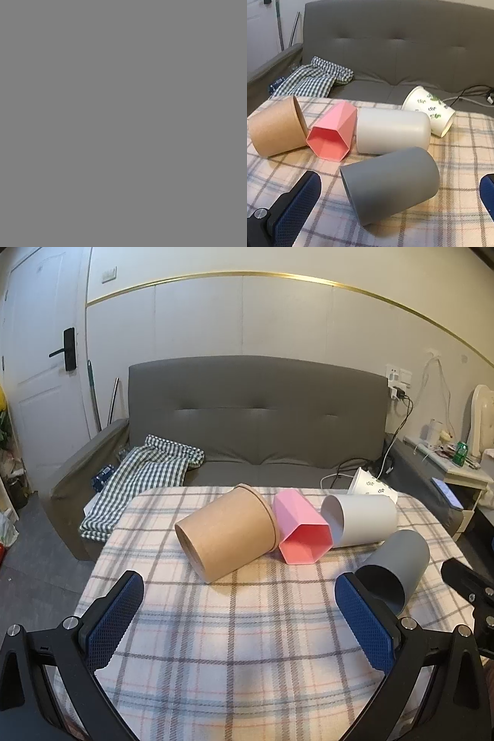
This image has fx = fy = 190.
Please estimate how far the white cup @ (391, 132) lies from the grey cup @ (391, 185). [millimeters] A rough figure will do. Spell it out.
eighty-nine millimetres
Estimate depth: the point at (455, 166). [millimeters] A rough figure will do. Spell it out.
two hundred sixty-six millimetres
Distance of the white cup @ (391, 132) from the lens? [millimeters] A rough figure will do. Spell it out.
two hundred fifty-four millimetres
